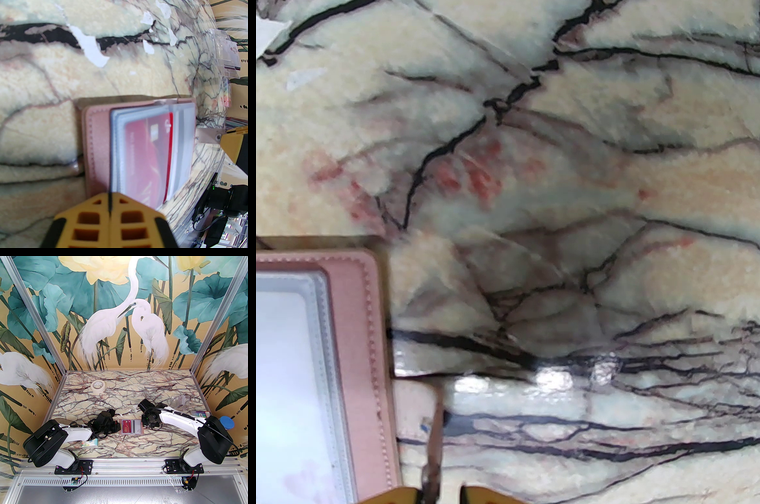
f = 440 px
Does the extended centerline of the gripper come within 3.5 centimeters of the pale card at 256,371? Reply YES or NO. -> NO.
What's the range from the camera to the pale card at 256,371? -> The depth is 12.3 centimeters.
